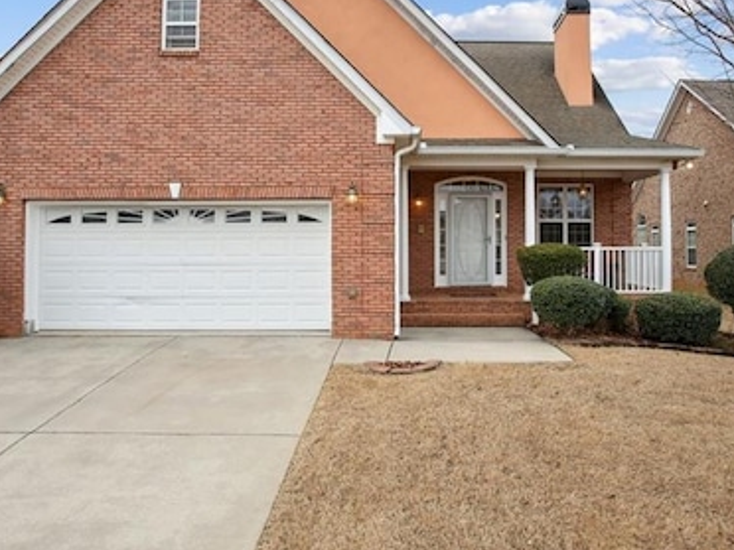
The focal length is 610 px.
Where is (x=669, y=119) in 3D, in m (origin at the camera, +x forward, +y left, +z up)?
(23.17, -11.80, 6.07)

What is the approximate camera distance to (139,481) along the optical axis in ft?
15.7

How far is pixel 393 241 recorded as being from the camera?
1013cm

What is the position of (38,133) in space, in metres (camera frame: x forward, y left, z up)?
(10.17, 5.42, 2.36)

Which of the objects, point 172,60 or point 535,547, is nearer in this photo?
point 535,547

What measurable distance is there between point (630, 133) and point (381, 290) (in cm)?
724

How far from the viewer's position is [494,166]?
1224 cm

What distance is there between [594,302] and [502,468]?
5.86 m

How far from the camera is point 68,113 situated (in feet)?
33.2

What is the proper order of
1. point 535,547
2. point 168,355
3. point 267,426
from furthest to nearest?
point 168,355
point 267,426
point 535,547

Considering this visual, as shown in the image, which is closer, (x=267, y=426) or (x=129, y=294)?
(x=267, y=426)

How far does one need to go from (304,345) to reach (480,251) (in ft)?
18.8

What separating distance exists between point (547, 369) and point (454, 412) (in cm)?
236

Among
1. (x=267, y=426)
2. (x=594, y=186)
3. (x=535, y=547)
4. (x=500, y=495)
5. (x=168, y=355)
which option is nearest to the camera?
(x=535, y=547)

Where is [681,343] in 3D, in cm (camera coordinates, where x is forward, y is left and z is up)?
(982, -511, -111)

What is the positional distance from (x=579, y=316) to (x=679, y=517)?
6.19m

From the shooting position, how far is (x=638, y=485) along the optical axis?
176 inches

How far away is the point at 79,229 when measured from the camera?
34.4 ft

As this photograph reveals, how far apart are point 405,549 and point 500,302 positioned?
8.57m

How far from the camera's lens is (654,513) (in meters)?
4.04

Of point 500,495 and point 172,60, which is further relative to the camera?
point 172,60

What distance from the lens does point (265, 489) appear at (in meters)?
4.57

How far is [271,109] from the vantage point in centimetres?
1005
